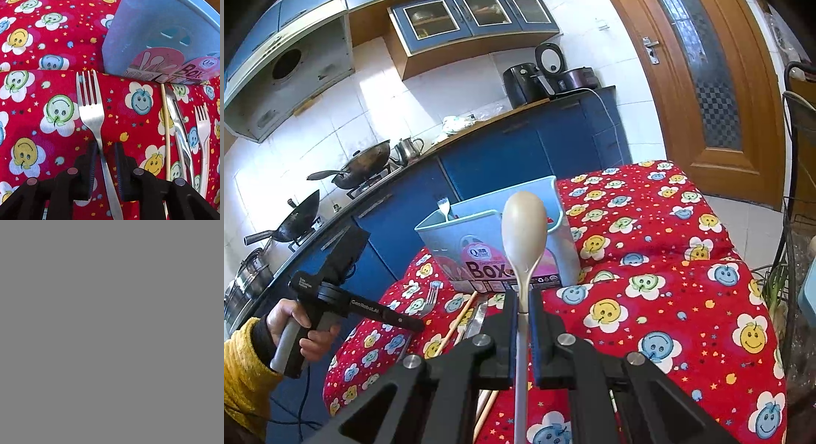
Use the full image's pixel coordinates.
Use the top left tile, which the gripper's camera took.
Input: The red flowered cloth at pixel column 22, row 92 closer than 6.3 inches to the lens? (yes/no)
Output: Yes.
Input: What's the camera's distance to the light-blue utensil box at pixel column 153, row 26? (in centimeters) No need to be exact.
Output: 8 centimeters from the camera.
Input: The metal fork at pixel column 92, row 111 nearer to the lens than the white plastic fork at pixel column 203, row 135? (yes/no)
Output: Yes.
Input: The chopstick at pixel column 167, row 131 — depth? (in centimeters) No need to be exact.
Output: Its depth is about 14 centimeters.
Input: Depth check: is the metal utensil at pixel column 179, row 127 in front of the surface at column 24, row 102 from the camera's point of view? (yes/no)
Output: No.
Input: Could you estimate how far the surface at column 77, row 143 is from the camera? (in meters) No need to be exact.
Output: Roughly 0.12 meters.
